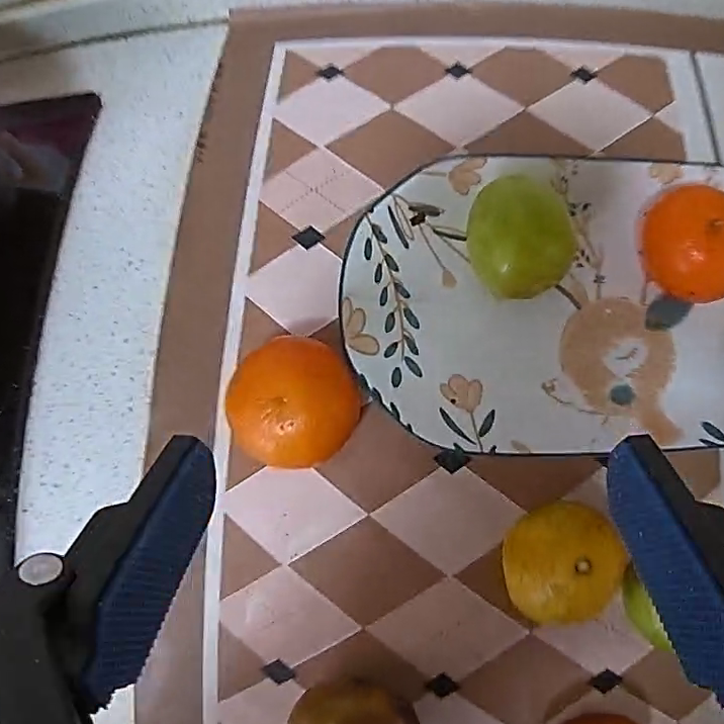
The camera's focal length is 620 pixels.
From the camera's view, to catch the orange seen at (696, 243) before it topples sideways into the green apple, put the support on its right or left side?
left
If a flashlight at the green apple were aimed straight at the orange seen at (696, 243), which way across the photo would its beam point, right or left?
right
